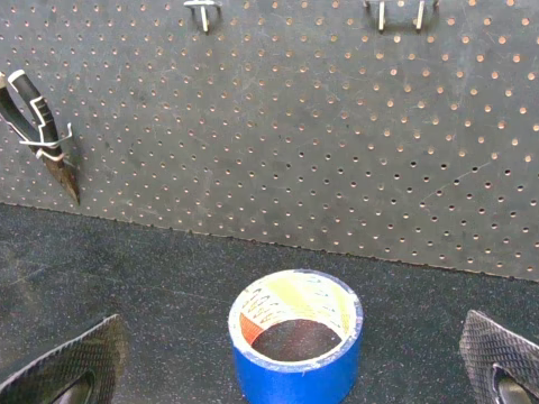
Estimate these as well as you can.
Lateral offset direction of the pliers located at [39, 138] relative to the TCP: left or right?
left
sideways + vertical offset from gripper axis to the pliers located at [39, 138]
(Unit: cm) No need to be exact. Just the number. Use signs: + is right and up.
(-28, -5)
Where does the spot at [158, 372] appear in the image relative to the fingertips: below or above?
below
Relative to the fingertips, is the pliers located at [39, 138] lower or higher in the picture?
higher
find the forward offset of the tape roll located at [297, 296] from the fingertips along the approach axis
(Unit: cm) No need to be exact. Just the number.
15
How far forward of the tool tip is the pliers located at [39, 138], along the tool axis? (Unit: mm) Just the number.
306
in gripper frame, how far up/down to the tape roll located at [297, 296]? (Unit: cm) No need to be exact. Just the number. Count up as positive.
-13
